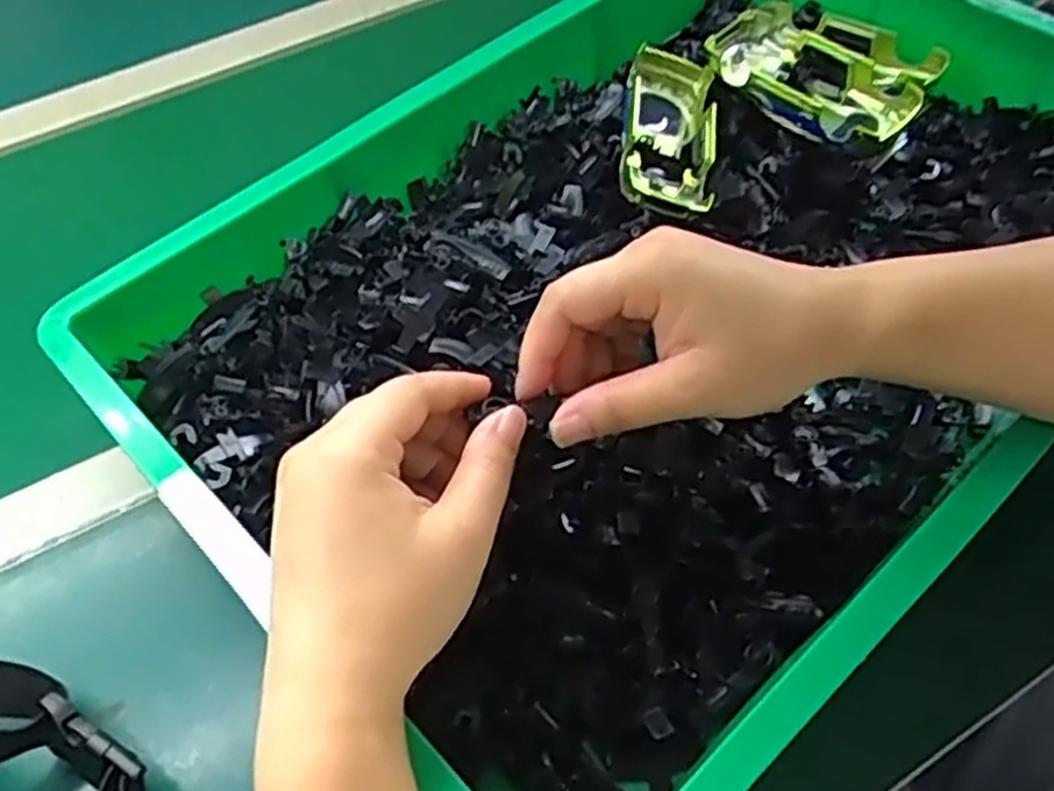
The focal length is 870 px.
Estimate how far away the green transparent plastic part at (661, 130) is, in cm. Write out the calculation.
Edges: (671, 53), (664, 212)
Physical size ~ 9.5 cm
Apparent size = sqrt((671 - 664)**2 + (212 - 53)**2) = 159 px
Depth = focal length * physical size / apparent size = 870 * 9.5 / 159 = 52.0 cm
